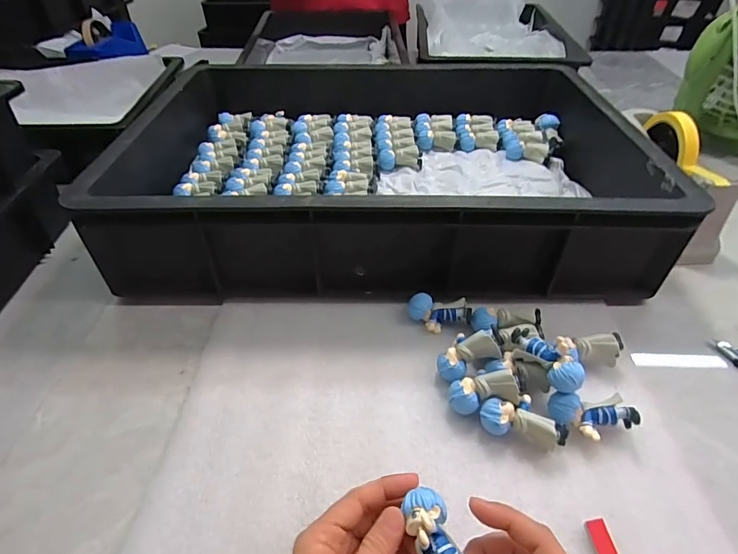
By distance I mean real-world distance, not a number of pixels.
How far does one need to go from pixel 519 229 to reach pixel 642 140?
0.656 ft

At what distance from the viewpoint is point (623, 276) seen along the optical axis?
1.457 feet

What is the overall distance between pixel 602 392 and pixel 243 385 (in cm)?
31.8

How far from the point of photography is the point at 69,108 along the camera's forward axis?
80.4 centimetres

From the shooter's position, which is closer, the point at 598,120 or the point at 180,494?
the point at 180,494

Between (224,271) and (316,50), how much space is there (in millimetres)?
838

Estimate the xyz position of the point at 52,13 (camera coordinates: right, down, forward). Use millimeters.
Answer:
(-675, -560, 916)

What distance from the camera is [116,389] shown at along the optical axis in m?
0.386

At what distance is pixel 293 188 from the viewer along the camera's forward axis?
20.79 inches

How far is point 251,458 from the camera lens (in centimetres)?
33.5

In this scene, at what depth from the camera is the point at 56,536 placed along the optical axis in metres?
0.300

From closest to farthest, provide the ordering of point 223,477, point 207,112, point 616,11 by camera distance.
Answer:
point 223,477 < point 207,112 < point 616,11

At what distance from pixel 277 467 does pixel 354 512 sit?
0.298ft

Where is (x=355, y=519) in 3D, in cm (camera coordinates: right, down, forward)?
(-0.9, 14.7, 26.1)

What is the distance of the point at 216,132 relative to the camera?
2.106ft

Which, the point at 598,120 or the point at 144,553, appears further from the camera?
the point at 598,120

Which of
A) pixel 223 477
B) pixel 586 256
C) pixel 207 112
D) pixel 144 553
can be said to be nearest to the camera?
pixel 144 553

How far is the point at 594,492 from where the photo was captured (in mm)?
315

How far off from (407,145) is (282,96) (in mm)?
227

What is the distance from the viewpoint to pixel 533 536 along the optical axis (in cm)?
23.4

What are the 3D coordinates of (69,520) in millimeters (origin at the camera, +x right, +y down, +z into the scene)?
(-213, 174, 307)

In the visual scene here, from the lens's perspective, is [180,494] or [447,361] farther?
[447,361]

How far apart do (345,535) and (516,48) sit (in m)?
0.992
